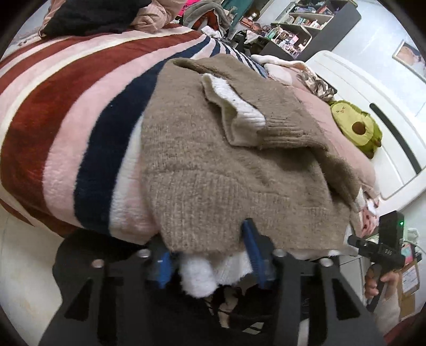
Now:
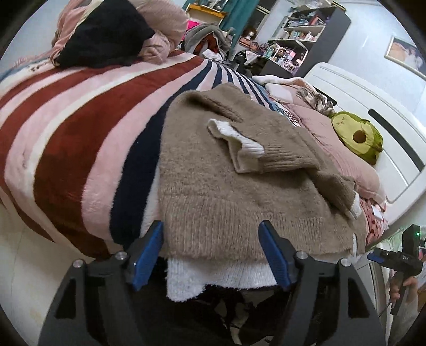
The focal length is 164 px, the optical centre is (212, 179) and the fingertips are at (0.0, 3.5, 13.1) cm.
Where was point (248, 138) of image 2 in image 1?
[248, 102]
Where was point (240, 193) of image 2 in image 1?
[241, 168]
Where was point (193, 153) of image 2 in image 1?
[182, 118]
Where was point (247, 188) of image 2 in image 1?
[250, 165]
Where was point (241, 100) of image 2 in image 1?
[241, 69]
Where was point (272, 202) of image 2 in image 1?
[277, 182]
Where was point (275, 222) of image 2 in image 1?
[277, 207]
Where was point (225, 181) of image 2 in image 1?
[222, 152]
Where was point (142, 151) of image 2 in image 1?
[115, 116]
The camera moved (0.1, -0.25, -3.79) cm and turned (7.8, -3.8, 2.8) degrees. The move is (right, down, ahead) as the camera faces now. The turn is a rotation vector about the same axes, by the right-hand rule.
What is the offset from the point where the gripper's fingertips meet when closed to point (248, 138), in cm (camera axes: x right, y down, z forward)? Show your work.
Same point in image 1: (248, 102)
Lens distortion: too large to triangulate
Depth by eye: about 18.3 cm
Right of the camera: about 4.3 cm
Down from the camera: about -4.9 cm
Offset = (right, down, depth) - fingertips = (4.3, -4.9, 18.3) - (0.0, 3.5, 13.1) = (4.3, -8.4, 5.2) cm
Between the fingers? no
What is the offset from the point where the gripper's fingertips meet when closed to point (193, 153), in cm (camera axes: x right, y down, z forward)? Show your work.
Same point in image 1: (182, 118)
Lens distortion: small
With the camera's turn undone = (182, 118) rotated by (-7.8, 3.8, -2.8) degrees = (192, 144)
Parallax in y = 144 - 153 = -9 px, too small to triangulate
Depth by eye: about 16.4 cm
Right of the camera = (x - centre x) * depth / focal length = (193 - 212) * 16.4 / 164 = -1.9 cm
Down from the camera = (y - centre y) * depth / focal length = (153 - 179) * 16.4 / 164 = -2.6 cm
Offset = (right, down, depth) - fingertips = (-1.9, -2.6, 16.4) - (0.0, 3.5, 13.1) = (-1.9, -6.1, 3.3) cm
Between the fingers? no
